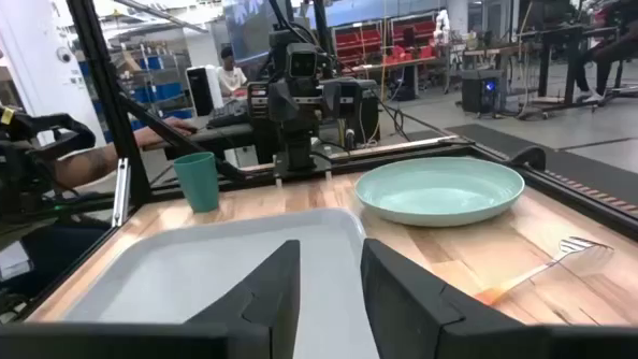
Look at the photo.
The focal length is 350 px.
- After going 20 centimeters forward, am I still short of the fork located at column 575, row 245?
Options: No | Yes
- Yes
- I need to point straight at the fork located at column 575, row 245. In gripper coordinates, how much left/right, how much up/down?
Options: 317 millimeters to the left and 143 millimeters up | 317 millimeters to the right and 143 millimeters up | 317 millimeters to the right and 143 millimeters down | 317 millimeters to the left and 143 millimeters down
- 317 millimeters to the right and 143 millimeters down
